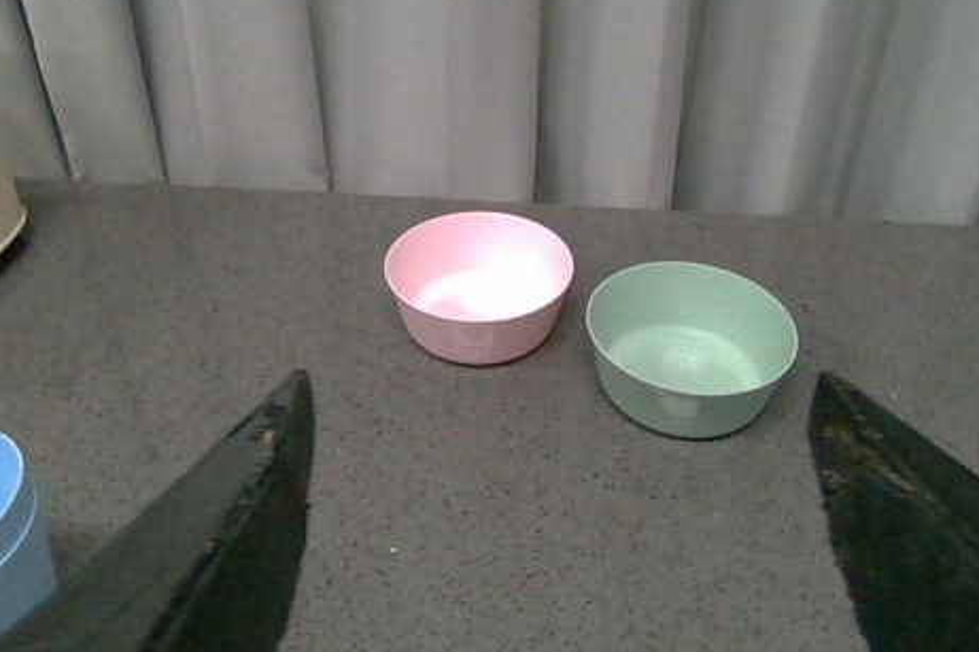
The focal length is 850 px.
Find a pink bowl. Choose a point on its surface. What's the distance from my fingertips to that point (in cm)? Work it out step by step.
Where the fingertips would meet: pixel (543, 393), depth ≈ 10.0 cm
Pink bowl: pixel (478, 279), depth ≈ 58.7 cm
Ahead = object depth - fingertip depth = 58.7 - 10.0 = 48.7 cm
Right of the fingertips ≈ -0.7 cm
Down from the fingertips ≈ 3.0 cm
Distance = √(ahead² + right² + down²) = √(48.7² + (-0.7)² + 3.0²) = 48.8 cm
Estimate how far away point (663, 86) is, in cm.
63.0
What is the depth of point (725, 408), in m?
0.437
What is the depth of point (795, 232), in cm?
65.7
